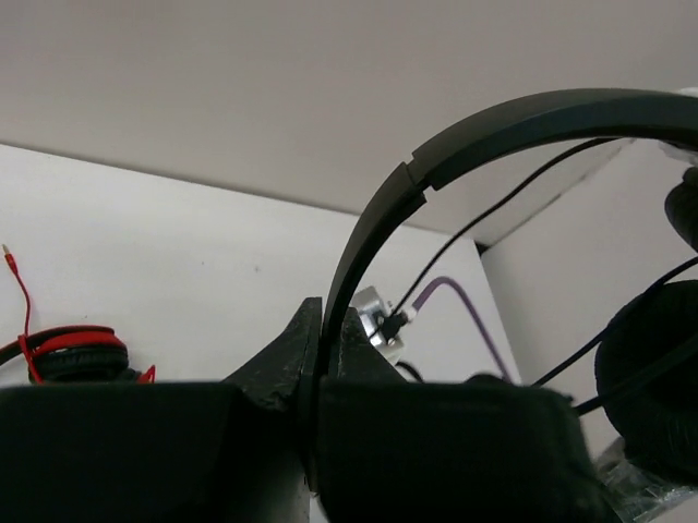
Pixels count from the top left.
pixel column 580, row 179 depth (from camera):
81.2 cm
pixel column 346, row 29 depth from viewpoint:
48.9 cm
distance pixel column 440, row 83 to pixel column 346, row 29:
15.4 cm
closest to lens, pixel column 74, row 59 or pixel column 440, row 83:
pixel column 74, row 59
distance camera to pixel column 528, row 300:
90.1 cm
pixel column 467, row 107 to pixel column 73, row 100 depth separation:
9.8 cm
